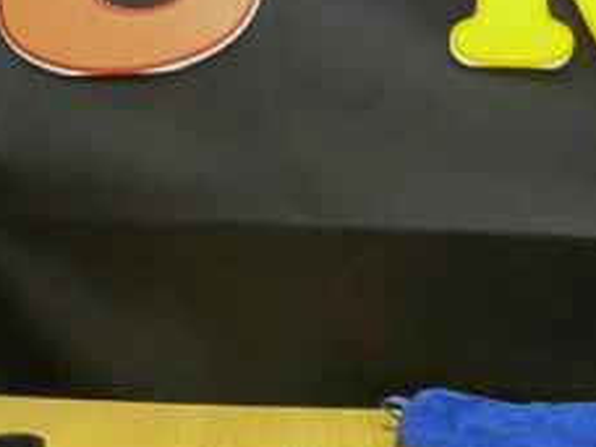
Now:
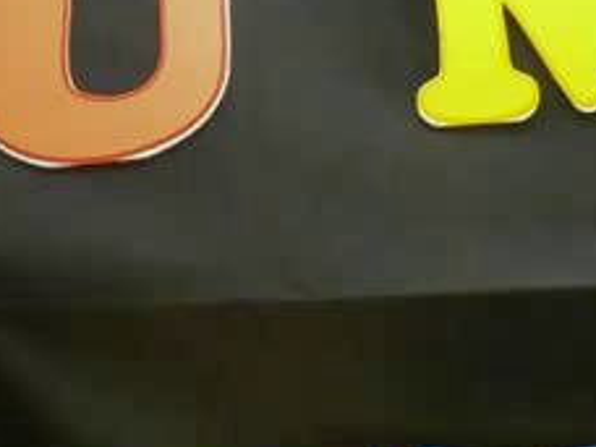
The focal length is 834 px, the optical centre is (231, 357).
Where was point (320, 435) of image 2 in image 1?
[325, 354]
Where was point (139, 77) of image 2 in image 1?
out of view
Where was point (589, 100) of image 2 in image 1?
out of view
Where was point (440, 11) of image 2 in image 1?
out of view
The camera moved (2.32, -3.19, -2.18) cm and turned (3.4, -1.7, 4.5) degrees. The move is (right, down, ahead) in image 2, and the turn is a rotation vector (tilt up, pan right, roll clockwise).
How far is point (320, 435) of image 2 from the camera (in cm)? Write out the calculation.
Match in image 1: (325, 354)
Lens distortion: too large to triangulate
Estimated depth: about 76.6 cm
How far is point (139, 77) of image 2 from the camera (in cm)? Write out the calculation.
Match in image 1: out of view, so can't triangulate
Estimated depth: about 76.3 cm
